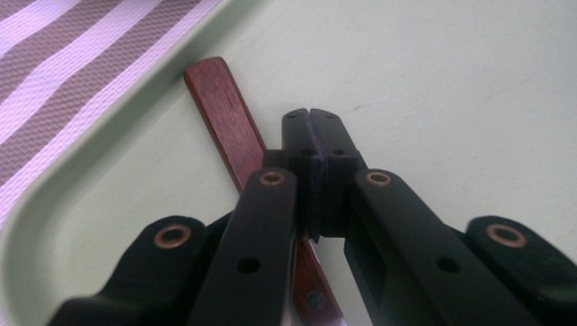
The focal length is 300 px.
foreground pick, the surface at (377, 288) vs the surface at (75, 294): surface at (377, 288)
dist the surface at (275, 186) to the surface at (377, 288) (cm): 3.4
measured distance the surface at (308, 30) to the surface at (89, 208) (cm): 10.1
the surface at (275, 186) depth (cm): 7.5
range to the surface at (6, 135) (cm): 10.3
